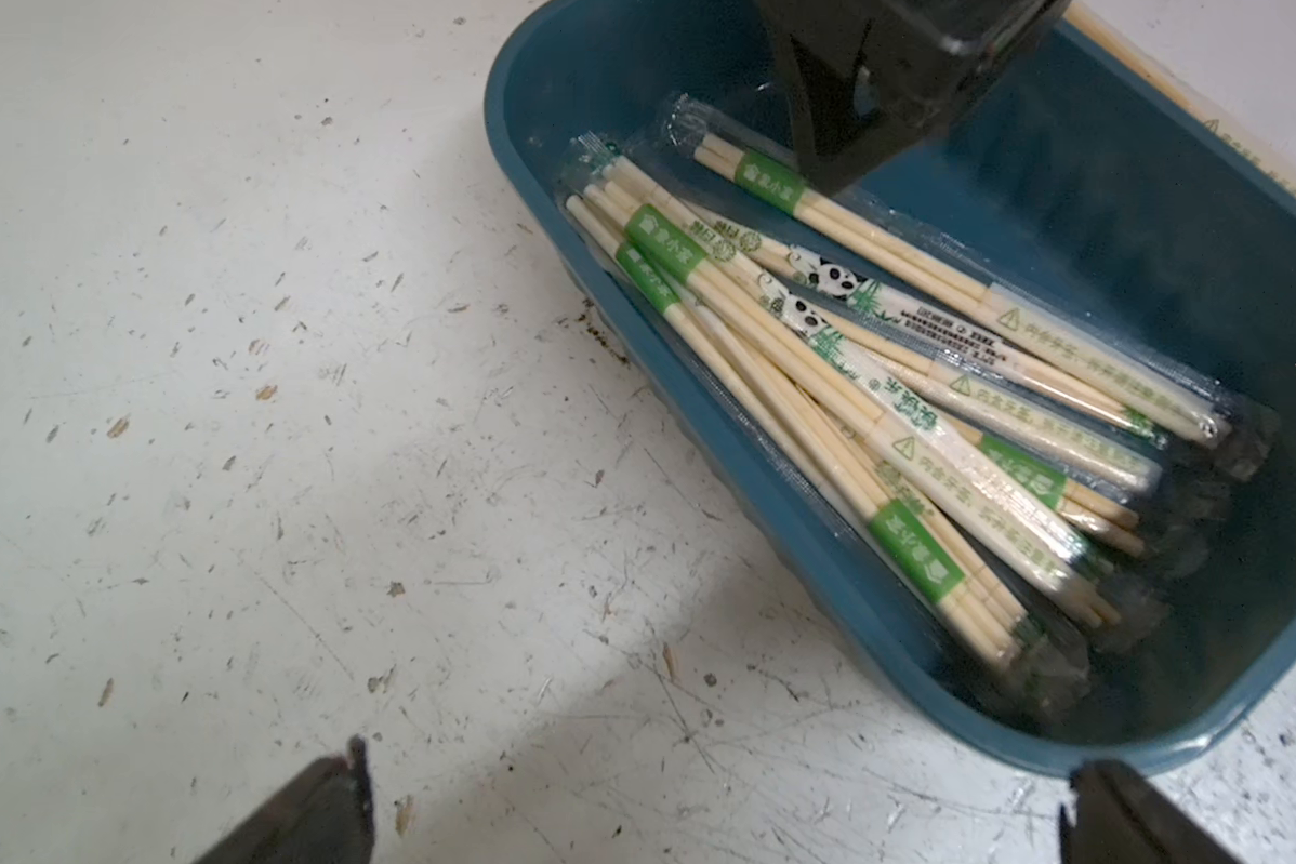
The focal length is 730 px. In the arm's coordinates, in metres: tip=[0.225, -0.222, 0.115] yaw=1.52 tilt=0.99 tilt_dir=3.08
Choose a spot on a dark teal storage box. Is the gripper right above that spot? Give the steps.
Dark teal storage box: pixel (1081, 183)
Where the gripper would land: (713, 809)
Offset right in the image ≈ 0.124 m
Offset up in the image ≈ 0.174 m
Image right, in the arm's axes = (cos(yaw), sin(yaw)) = (cos(1.52), sin(1.52)) = (0.051, 0.999)
Image up, in the arm's axes = (-sin(yaw), cos(yaw)) = (-0.999, 0.051)
Move = offset right × image right + offset up × image up = 0.124 × (0.051, 0.999) + 0.174 × (-0.999, 0.051) = (-0.168, 0.133) m
Target = tip + move = (0.225, -0.222) + (-0.168, 0.133) = (0.057, -0.089) m
Length of the move = √((-0.168)² + 0.133²) = 0.214 m
Lined up (within 0.02 m)? 0.214 ≥ 0.02, so no
